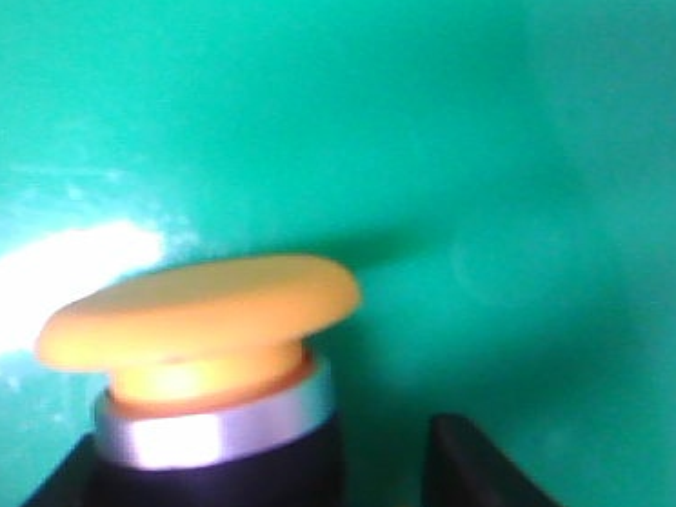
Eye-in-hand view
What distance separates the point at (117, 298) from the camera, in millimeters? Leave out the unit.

96

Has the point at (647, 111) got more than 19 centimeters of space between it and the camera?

No

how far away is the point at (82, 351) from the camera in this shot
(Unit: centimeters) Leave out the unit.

8.9

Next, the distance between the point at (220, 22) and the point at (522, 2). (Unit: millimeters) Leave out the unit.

41

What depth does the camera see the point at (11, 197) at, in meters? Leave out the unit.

0.117

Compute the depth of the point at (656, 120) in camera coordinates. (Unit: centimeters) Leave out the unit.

12.4

